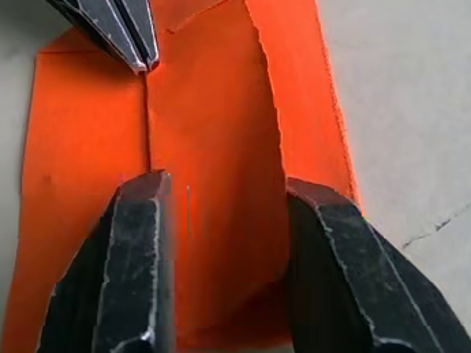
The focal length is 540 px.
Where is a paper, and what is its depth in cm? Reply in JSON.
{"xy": [236, 112], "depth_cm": 11.6}
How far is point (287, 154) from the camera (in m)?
0.110
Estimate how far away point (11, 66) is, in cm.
14.6
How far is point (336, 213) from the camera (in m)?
0.079
